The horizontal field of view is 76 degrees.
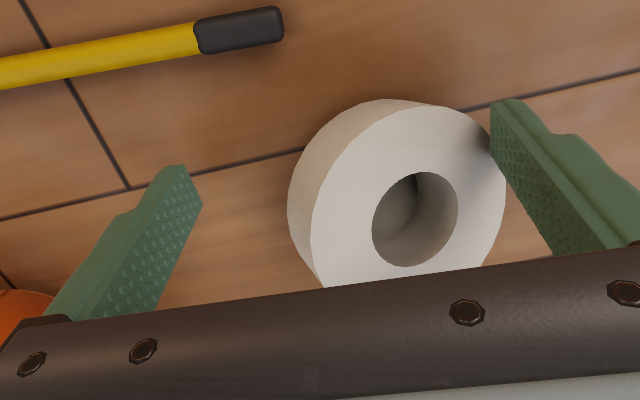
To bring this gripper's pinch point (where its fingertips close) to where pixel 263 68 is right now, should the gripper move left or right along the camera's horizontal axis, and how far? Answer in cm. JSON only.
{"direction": "left", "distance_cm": 2.6}

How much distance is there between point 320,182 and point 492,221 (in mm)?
74

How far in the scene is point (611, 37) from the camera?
0.152 metres

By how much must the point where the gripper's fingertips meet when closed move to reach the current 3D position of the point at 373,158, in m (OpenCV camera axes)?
(0.012, 0.002, -0.021)

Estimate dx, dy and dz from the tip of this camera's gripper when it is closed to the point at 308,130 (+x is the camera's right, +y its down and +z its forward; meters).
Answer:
(-0.010, -0.013, 0.014)

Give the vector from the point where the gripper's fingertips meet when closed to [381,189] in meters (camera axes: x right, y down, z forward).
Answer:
(0.015, 0.012, -0.016)

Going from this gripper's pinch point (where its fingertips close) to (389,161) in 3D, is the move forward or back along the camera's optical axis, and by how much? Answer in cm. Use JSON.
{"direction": "back", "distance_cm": 1.9}

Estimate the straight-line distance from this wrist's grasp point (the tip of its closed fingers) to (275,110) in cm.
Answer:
3.1

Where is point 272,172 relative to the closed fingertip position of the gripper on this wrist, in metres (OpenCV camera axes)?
(-0.025, 0.004, 0.024)

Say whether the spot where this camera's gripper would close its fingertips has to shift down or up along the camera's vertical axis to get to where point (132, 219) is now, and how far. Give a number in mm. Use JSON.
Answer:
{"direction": "down", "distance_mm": 22}

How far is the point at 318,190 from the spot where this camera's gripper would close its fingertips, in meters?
0.028

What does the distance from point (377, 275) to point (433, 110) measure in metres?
0.060

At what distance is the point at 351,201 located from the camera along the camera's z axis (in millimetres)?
133

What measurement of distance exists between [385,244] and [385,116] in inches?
2.36

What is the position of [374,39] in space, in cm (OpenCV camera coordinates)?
(2.0, -5.8, 14.8)

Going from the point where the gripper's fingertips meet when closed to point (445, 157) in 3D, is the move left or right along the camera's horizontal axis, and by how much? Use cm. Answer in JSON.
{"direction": "right", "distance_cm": 3.8}

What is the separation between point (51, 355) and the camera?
70mm

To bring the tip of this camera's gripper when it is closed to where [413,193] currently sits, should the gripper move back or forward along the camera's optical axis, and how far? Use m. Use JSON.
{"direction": "forward", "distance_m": 0.021}

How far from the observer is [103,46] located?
137 millimetres

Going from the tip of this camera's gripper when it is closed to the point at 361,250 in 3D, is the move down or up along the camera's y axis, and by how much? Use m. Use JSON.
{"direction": "down", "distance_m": 0.033}
